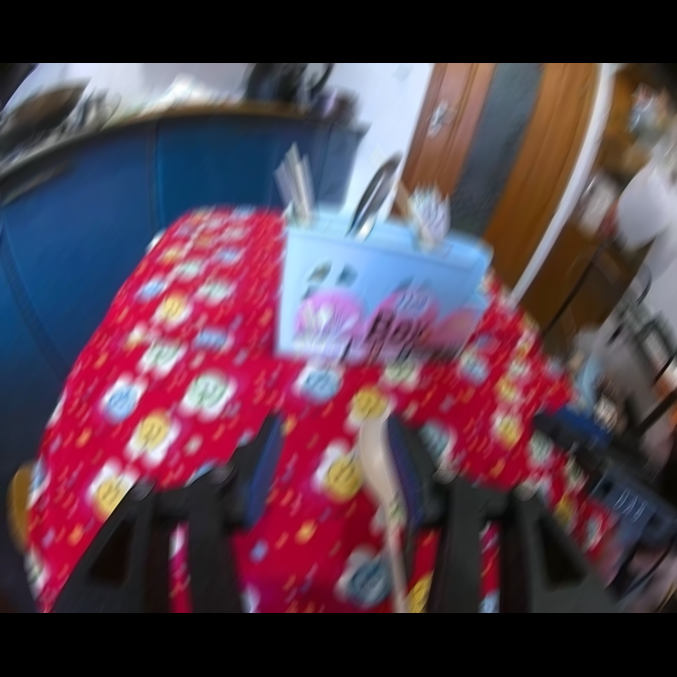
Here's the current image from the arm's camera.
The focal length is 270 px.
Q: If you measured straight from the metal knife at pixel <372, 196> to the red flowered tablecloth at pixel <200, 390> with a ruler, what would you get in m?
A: 0.203 m
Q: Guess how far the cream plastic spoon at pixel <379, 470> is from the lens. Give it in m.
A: 0.163 m
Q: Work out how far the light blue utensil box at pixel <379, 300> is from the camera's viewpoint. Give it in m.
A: 0.201 m
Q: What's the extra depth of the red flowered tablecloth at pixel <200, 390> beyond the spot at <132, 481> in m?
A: 0.062 m
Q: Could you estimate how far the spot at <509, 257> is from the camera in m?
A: 1.308 m
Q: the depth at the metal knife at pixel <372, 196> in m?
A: 0.204 m
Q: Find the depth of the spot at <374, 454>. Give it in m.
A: 0.170 m
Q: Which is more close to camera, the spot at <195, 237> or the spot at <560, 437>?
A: the spot at <560, 437>
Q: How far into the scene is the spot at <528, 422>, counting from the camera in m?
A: 0.220 m
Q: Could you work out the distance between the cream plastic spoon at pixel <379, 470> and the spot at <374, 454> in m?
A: 0.012 m
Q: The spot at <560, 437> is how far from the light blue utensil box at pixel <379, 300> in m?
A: 0.158 m
